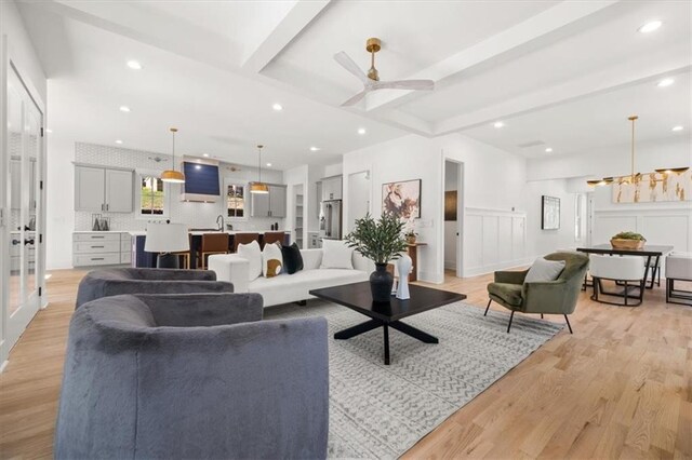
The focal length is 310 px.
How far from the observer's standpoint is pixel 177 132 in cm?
593

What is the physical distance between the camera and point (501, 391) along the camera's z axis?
2051 mm

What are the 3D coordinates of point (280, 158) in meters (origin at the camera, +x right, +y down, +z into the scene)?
(-1.72, -1.89, 8.18)

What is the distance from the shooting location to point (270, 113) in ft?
16.1

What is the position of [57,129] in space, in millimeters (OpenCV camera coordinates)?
(-5305, -1861, 5742)

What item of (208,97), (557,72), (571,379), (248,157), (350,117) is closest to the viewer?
(571,379)

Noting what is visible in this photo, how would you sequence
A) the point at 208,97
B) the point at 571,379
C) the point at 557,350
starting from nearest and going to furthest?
the point at 571,379, the point at 557,350, the point at 208,97

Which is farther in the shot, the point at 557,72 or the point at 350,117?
the point at 350,117

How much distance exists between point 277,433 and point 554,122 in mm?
6050

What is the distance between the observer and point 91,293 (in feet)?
5.77

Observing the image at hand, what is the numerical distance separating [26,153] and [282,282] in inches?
108

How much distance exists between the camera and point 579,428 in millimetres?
1695

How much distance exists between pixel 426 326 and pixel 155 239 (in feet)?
9.22

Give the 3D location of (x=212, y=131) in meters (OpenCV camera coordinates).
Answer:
(-2.50, -1.85, 5.83)

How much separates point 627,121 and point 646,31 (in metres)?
3.07

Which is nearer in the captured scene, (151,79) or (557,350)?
(557,350)

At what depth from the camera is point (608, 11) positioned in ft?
7.38

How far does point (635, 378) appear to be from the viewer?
223 centimetres

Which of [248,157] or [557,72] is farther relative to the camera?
[248,157]

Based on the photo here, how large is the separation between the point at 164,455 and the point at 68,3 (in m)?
2.99

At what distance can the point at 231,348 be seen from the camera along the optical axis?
1.02 meters

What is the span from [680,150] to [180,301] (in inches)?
330

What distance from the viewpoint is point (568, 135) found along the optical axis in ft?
19.2
